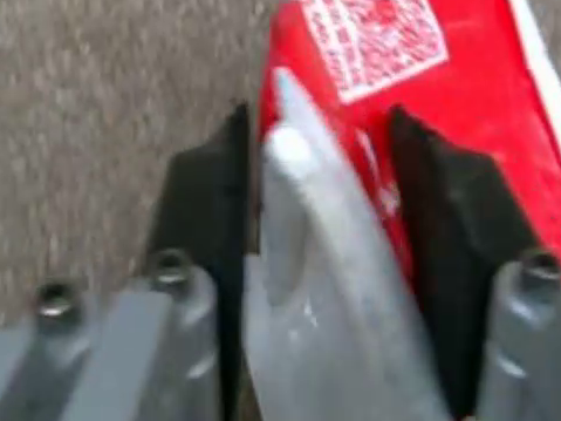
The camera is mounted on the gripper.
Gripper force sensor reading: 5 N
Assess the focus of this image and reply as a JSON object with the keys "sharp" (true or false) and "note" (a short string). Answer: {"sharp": false, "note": "The image is blurry and fine details, such as printed text, can't be read."}
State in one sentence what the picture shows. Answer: A blurry close-up shows a gripper's dark fingers over a shiny red package with a white printed label, on a speckled grey-brown surface.
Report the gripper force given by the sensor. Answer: The gripper force reading is 5 N.
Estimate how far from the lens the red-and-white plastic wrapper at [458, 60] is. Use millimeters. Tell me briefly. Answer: 134 mm, roughly.
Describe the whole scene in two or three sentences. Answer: Black gripper fingers with grey mounts reach up from the bottom of the view, with a shiny silvery-grey shape between them. A glossy red package with a red-and-white printed patch and a white edge lies at the upper right. The surface around it is a speckled grey-brown.
